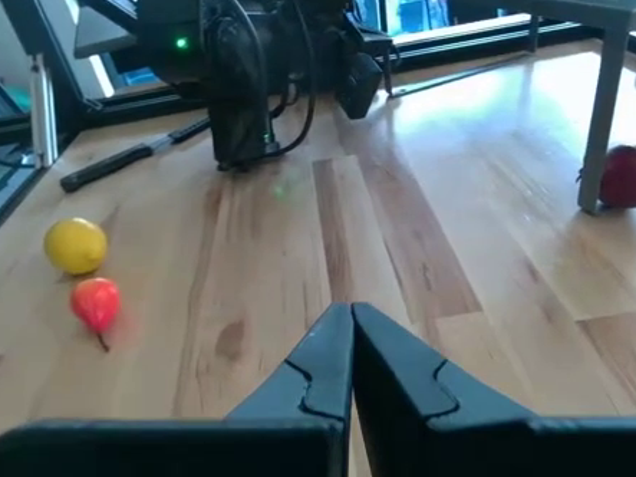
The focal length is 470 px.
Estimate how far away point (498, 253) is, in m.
0.314
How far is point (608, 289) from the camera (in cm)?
27.3
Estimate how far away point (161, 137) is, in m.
0.587
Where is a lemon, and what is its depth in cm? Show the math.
Location: (75, 237)
Edge pixels: (47, 232), (102, 259)
Apparent size = √((102 − 47)² + (259 − 232)²) = 61 px
True size ≈ 4.5 cm
Distance = focal length × true size / apparent size = 470 × 4.5 / 61 = 34.7 cm
